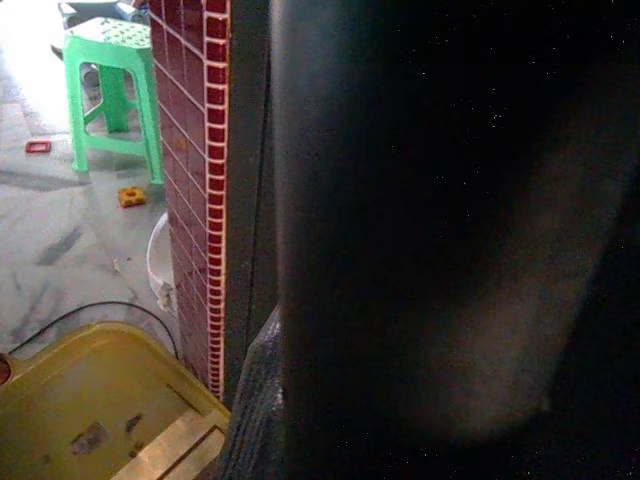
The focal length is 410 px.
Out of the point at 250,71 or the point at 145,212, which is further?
the point at 145,212

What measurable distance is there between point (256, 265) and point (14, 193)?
2.866 feet

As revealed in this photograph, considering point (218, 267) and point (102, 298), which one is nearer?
point (218, 267)

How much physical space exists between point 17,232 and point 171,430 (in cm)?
71.5

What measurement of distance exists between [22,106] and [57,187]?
0.47m

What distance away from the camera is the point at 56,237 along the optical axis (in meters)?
0.95

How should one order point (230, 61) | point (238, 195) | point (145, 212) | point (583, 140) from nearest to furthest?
point (583, 140)
point (230, 61)
point (238, 195)
point (145, 212)

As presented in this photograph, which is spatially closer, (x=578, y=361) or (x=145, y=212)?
(x=578, y=361)

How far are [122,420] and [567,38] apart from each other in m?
0.61

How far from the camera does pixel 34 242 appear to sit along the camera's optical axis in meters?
0.93

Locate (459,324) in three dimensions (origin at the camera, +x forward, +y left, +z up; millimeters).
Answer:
(58, -19, -13)

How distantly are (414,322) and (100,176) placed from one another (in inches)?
50.49

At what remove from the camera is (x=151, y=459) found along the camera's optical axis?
0.50 metres

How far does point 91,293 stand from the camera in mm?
867

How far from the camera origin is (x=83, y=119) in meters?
1.10

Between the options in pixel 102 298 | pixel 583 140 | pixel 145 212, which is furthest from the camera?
pixel 145 212

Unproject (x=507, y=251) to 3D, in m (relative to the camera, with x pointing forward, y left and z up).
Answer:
(0.054, -0.024, -0.002)

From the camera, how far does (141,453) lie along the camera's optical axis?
505 millimetres

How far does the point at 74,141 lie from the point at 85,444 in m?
0.90

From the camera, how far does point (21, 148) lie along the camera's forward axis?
115.9cm

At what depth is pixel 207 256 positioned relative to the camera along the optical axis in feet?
1.67

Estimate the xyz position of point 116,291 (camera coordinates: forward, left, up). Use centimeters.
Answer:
(88.3, 45.7, -12.8)

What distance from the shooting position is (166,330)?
0.84 meters
